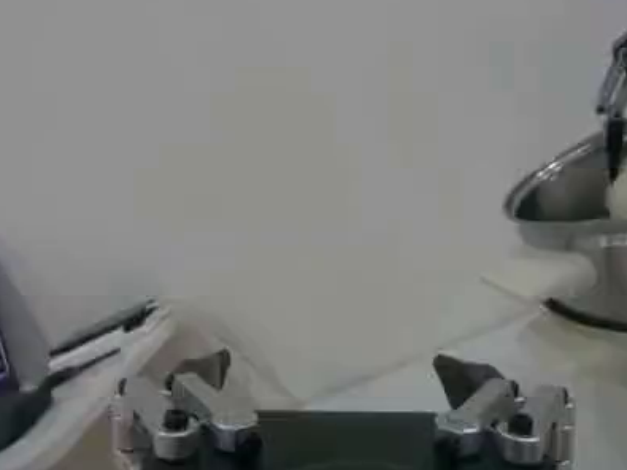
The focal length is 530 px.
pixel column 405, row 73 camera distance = 26 inches.
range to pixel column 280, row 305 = 30 inches.
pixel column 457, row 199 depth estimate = 27 inches.
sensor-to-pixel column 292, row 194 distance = 29 inches.
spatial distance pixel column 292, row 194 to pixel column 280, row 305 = 7 inches.
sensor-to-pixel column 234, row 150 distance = 29 inches.
